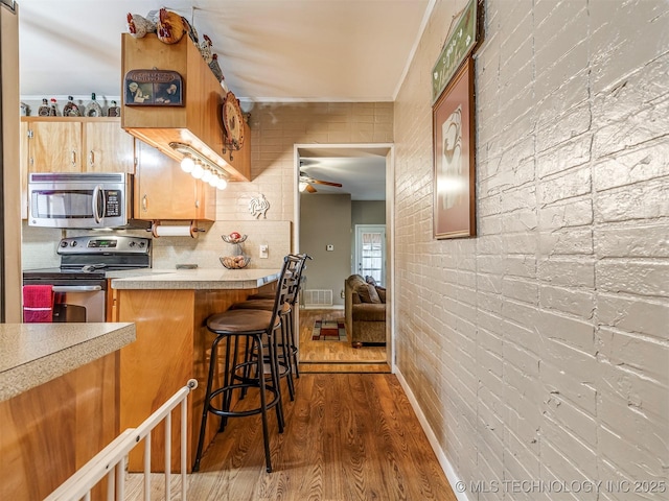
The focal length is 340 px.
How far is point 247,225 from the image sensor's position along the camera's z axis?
334 cm

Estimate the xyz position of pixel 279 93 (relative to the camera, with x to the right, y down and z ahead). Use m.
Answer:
(-0.51, -1.47, 3.21)

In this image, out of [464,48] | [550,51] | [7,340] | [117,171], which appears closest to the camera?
[7,340]

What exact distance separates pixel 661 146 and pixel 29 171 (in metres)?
4.06

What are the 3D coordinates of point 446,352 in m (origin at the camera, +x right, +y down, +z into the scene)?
(0.57, 0.52, 1.75)

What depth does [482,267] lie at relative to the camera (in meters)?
1.33

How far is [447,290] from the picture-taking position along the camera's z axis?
5.70 ft

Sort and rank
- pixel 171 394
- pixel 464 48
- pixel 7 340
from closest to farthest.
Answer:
pixel 7 340 < pixel 464 48 < pixel 171 394

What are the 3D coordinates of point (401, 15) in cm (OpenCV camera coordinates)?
(42, -147, 214)

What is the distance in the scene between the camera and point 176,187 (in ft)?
10.0

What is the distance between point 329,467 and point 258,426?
0.62 metres

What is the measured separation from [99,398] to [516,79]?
1.42 m

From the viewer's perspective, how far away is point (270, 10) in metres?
2.10

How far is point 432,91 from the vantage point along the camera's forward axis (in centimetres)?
195

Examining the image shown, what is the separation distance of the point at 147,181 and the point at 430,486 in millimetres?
3107

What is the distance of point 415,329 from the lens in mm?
2465

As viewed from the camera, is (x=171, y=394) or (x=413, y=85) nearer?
(x=171, y=394)

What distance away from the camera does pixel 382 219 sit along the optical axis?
7824 millimetres

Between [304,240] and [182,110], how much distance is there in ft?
17.2

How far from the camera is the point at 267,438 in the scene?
1.77 m

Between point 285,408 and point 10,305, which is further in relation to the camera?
point 285,408

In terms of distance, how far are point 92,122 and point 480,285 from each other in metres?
3.45

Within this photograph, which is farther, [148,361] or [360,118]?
[360,118]
